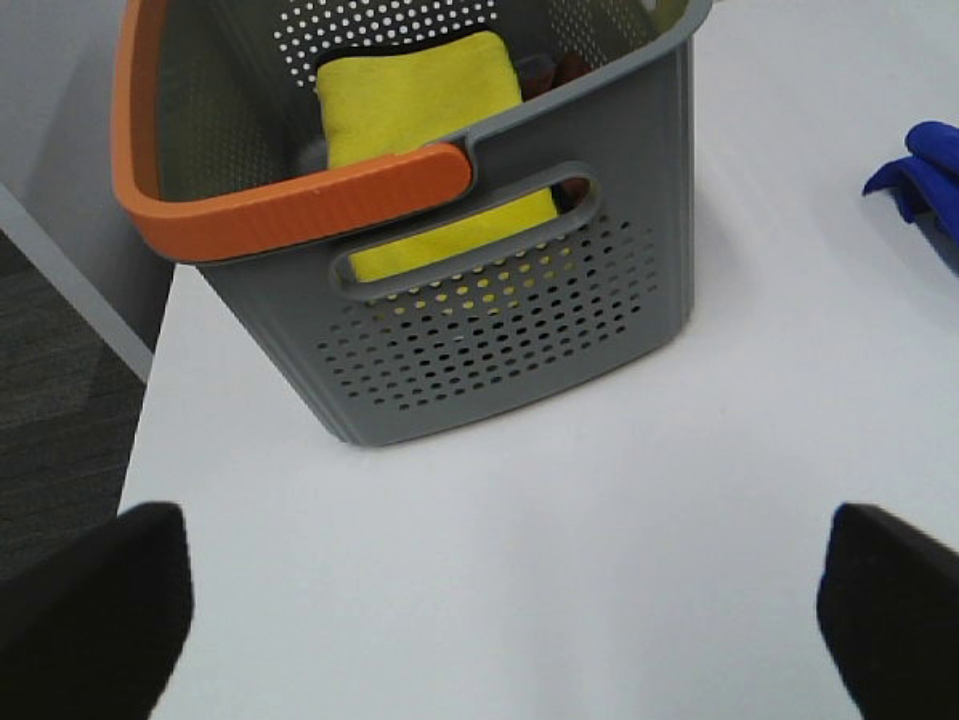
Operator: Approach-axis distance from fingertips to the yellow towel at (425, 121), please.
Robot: ~44.0 centimetres
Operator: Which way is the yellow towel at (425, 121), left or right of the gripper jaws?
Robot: left
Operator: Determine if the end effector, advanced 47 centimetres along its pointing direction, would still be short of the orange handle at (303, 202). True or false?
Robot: false
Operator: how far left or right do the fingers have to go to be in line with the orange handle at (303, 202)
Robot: left: 7.2 centimetres
